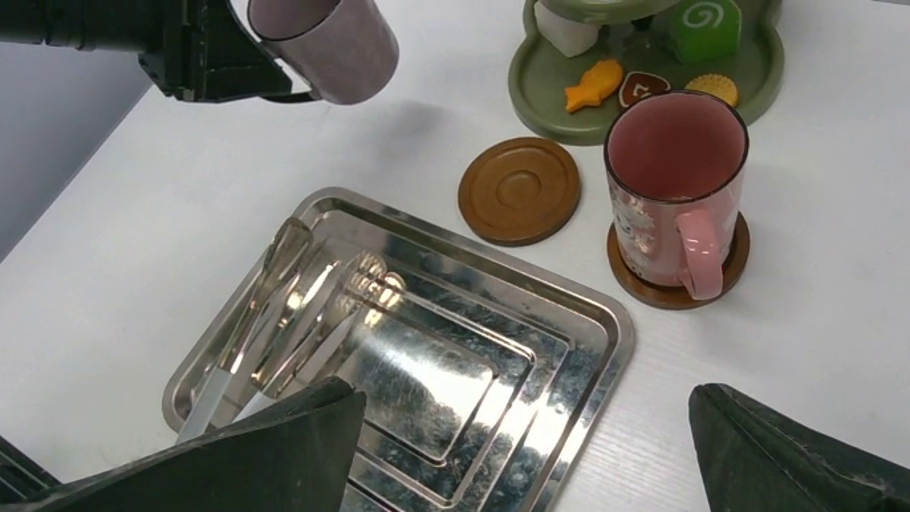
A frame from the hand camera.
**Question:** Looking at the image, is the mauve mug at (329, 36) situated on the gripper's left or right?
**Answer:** Left.

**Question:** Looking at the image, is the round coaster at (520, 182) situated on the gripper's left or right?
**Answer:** Left.

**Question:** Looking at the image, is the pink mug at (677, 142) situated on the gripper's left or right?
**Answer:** Right.

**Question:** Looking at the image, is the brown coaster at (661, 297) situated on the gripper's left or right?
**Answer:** Right.

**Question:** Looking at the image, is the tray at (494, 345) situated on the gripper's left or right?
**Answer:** Left.

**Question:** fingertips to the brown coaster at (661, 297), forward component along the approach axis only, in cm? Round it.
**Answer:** 20 cm.

